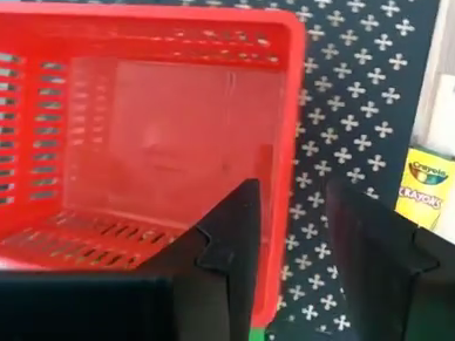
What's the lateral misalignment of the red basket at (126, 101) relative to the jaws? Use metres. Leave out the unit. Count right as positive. -0.083
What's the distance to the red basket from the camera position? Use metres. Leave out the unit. 0.203
